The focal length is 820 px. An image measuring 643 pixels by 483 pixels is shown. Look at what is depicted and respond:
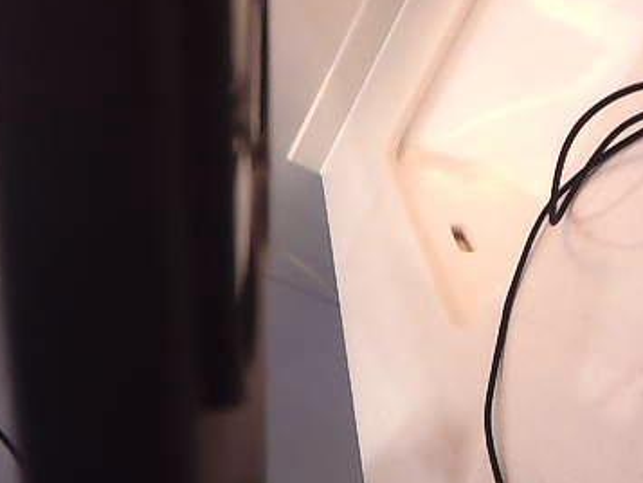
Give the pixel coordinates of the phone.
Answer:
(116,229)

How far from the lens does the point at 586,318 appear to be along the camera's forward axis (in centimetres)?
39.4

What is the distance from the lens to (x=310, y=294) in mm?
1299

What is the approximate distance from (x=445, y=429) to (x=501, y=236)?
13.7 cm

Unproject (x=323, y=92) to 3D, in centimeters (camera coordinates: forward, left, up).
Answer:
(116.6, -0.3, 21.3)

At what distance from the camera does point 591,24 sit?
1.863ft

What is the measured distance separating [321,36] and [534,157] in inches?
24.61

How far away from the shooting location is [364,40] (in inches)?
44.92

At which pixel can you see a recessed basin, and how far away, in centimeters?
(564, 47), 59.6 centimeters

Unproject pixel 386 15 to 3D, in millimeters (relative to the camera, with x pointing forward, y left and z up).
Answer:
(1127, -90, 313)

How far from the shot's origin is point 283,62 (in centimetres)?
115.2

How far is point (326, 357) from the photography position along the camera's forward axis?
52.77 inches

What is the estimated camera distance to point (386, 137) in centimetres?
91.4

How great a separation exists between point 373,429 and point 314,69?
2.228 feet

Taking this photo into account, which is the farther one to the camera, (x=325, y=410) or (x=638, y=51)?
(x=325, y=410)

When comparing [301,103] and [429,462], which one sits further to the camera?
[301,103]

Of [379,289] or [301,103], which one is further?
[301,103]

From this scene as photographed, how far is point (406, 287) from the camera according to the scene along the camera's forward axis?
0.660 m

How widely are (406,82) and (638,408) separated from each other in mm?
661
